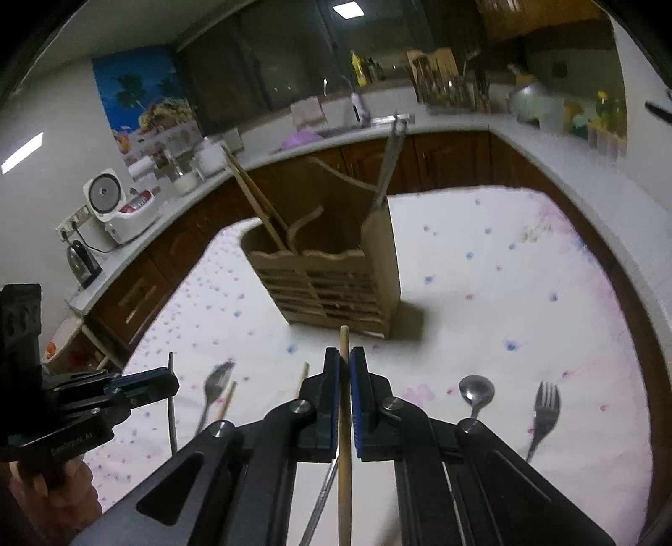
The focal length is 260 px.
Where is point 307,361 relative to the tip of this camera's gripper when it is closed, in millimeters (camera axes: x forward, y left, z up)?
(158, 40, -47)

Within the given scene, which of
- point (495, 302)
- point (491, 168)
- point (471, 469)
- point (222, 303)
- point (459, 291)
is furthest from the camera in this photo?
point (491, 168)

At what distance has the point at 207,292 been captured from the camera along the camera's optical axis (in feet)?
1.508

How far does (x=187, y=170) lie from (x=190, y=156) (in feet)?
1.700

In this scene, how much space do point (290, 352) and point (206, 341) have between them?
15.8 centimetres

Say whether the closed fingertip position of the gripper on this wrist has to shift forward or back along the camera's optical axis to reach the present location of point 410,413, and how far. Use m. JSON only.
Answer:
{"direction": "back", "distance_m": 0.055}

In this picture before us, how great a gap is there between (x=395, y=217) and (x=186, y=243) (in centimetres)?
111.0

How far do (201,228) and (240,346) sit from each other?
1139 mm

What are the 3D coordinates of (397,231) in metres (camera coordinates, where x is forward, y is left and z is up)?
(0.429, -0.096, 0.097)

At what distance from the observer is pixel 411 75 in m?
1.048

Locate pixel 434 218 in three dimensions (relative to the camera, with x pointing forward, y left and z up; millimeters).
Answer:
(426, -164, 123)

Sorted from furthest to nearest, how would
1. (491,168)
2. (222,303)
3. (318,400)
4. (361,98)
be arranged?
(361,98) → (491,168) → (222,303) → (318,400)

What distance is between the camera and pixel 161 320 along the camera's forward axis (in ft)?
1.444

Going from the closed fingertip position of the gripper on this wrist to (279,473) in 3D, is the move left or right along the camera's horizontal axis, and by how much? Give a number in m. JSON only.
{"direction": "left", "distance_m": 0.017}

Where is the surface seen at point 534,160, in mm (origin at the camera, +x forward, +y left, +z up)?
(469, -502, 331)

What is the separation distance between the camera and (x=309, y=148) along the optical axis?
1.155 m

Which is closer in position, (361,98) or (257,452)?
(257,452)

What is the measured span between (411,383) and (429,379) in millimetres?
18

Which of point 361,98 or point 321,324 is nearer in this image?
point 321,324

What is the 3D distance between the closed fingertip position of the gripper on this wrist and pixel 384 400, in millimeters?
49

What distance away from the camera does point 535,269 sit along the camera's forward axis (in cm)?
27.9

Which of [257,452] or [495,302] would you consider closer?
[257,452]

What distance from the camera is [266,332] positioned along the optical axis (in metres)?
0.339

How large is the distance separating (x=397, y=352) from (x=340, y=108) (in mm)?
1711

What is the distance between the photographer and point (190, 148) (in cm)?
171.3

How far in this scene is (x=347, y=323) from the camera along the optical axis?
28.9cm

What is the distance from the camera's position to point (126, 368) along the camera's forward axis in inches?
14.28
